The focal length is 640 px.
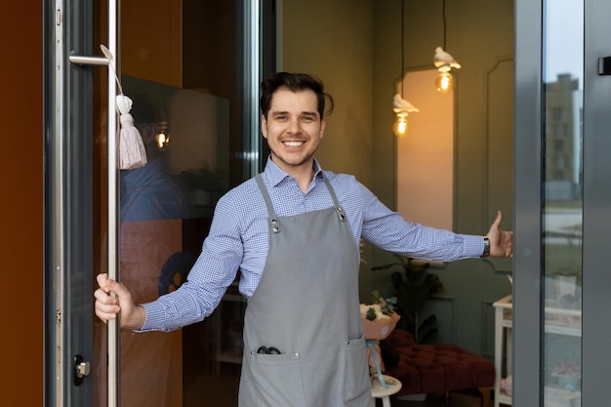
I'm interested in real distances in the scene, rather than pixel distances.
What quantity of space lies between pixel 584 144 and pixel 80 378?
1.16 metres

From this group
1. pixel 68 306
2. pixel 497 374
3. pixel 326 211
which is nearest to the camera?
pixel 68 306

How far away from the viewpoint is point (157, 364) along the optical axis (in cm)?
195

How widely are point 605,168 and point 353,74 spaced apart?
387cm

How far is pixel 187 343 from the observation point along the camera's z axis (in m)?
2.09

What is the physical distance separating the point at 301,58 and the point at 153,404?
2434 mm

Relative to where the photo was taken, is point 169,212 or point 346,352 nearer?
point 346,352

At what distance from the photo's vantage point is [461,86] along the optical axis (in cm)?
481

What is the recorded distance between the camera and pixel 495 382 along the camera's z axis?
367 cm

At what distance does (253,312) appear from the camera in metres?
1.68

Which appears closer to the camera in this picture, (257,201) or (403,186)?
(257,201)

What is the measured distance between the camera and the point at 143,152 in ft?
4.24

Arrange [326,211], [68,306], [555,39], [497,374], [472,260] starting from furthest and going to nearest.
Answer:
[472,260] → [497,374] → [326,211] → [68,306] → [555,39]

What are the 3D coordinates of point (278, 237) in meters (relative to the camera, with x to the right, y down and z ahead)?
(-0.07, 0.09, 1.64)

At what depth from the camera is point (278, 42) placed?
256 centimetres

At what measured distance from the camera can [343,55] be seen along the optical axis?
15.0 ft

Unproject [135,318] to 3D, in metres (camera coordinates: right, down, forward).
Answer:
(-0.37, 0.25, 1.39)

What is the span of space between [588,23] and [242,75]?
150 cm

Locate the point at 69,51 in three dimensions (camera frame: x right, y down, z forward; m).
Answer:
(-0.52, -0.34, 1.40)

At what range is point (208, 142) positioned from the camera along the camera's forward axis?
2176 mm

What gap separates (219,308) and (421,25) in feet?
11.5

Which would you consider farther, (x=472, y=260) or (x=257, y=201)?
(x=472, y=260)

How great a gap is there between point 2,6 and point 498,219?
1.97 meters
